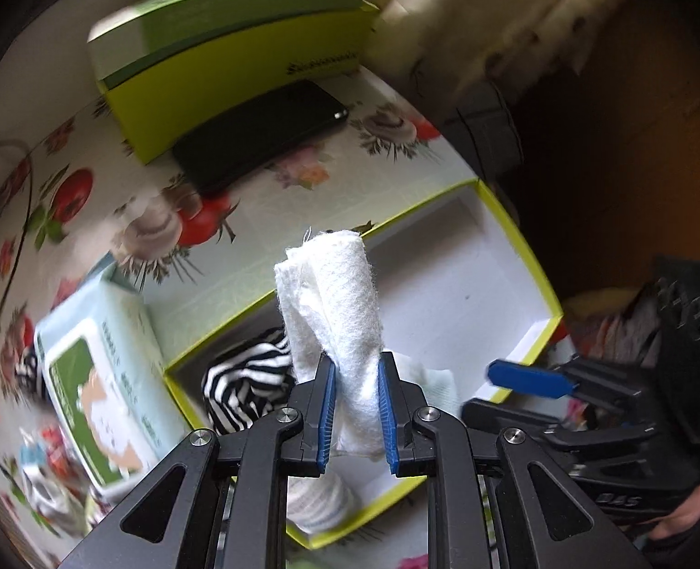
Which has the larger depth value, pixel (x=360, y=400) or pixel (x=354, y=209)? Tell me briefly.
=> When pixel (x=360, y=400) and pixel (x=354, y=209) are compared by camera distance, the farther is pixel (x=354, y=209).
camera to pixel (x=294, y=491) distance pls
[centimeters] Tell me briefly.
=> The distance from the camera to pixel (x=294, y=491) is 12 cm.
From pixel (x=360, y=400), how far is pixel (x=552, y=474), in centimeters? Tell me briefly.
=> The straight-line distance between pixel (x=360, y=400) and pixel (x=552, y=474) is 8 cm.
